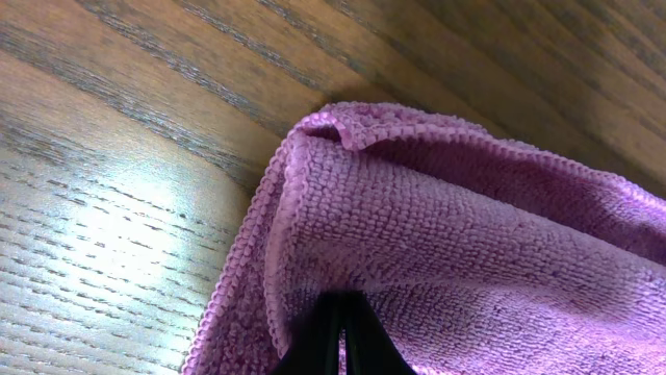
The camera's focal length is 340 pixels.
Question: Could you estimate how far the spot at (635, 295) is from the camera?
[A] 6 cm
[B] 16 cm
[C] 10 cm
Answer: C

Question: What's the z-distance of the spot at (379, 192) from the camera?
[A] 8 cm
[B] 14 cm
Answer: A

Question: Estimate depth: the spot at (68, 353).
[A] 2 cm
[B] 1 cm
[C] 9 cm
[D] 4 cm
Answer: C

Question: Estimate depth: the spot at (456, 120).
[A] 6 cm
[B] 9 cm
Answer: B

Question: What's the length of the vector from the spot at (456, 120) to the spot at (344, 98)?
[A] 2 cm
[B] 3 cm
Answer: B

